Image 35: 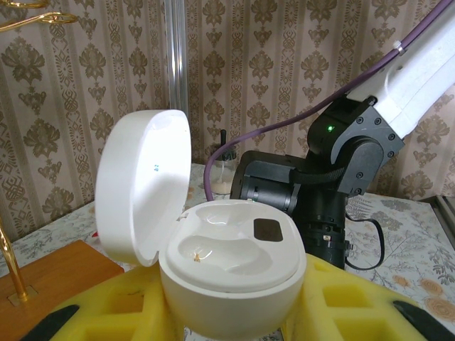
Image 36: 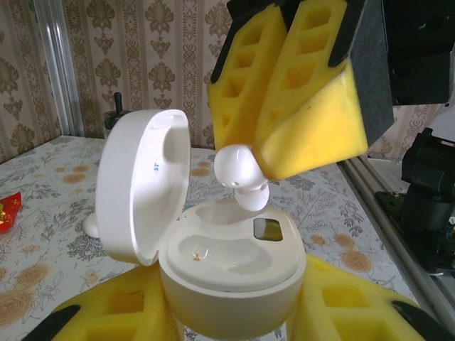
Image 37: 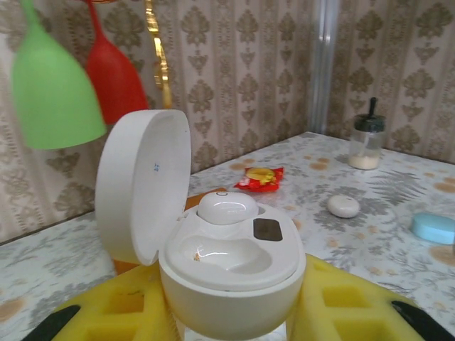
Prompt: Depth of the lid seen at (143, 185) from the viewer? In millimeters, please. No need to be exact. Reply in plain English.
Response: The depth is 79 millimeters.

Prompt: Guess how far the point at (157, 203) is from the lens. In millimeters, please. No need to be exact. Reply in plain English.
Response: The depth is 88 millimeters.

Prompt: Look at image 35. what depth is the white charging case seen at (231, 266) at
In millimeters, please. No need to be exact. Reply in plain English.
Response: I'd say 68 millimeters.

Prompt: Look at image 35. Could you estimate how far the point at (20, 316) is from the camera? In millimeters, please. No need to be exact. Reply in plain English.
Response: Depth: 317 millimeters.

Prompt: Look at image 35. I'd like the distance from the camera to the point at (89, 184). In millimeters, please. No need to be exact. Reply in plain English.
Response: It's about 625 millimeters away.

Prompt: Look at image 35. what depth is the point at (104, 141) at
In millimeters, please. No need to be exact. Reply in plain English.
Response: Approximately 648 millimeters.

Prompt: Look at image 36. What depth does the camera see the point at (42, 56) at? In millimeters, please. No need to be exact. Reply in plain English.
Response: The camera is 657 millimeters from the point at (42, 56).

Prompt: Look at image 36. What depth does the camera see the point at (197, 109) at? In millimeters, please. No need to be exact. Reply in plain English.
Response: 713 millimeters or so.

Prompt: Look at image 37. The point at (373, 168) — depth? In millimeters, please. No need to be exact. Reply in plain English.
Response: Somewhere near 605 millimeters.

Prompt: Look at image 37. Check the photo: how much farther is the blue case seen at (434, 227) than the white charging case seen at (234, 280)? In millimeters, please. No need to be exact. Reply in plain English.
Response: Just about 313 millimeters.

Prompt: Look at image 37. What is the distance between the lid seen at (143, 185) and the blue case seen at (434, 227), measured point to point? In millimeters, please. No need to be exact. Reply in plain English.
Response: About 427 millimeters apart.

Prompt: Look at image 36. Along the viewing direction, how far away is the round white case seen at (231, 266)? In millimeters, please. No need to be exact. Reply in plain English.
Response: About 67 millimeters.

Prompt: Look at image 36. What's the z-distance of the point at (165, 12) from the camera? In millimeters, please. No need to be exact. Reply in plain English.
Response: Roughly 626 millimeters.

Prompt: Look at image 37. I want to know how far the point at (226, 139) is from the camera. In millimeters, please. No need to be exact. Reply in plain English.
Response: The depth is 674 millimeters.

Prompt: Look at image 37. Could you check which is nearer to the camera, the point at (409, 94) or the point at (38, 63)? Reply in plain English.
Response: It's the point at (38, 63).

